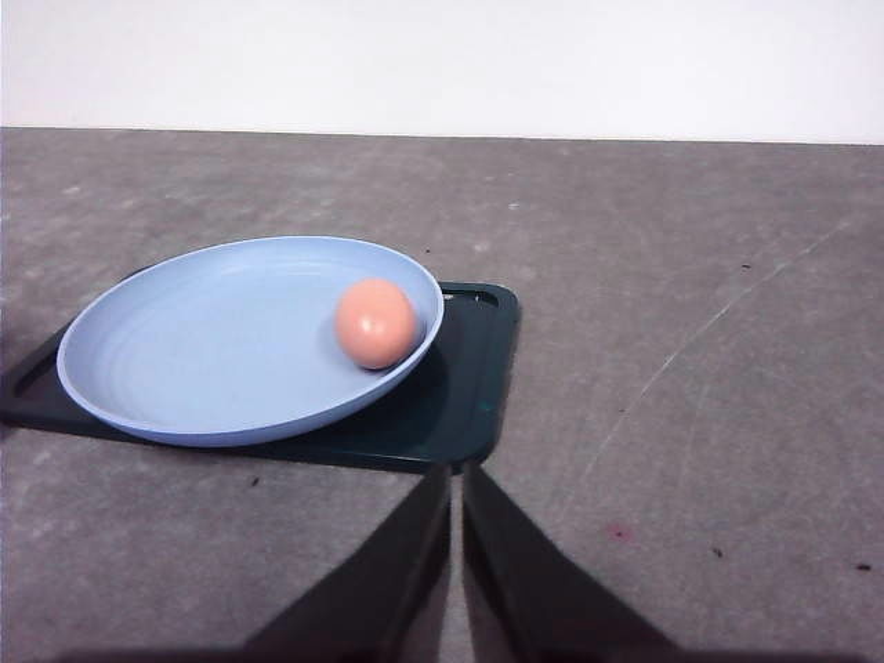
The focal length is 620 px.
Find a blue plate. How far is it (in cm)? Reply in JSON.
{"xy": [210, 351], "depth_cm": 35.9}
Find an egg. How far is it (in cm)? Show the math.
Pixel: (376, 321)
Endpoints: (338, 342), (411, 305)
Size in pixels = √((411 − 338)² + (342 − 305)²) = 82 px
True size ≈ 4.3 cm
Depth = focal length × true size / size in pixels = 620 × 4.3 / 82 = 32.5 cm
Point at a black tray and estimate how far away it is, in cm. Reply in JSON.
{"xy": [439, 417], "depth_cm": 31.2}
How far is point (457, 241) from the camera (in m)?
0.494
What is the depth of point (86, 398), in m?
0.290
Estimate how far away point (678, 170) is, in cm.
61.3
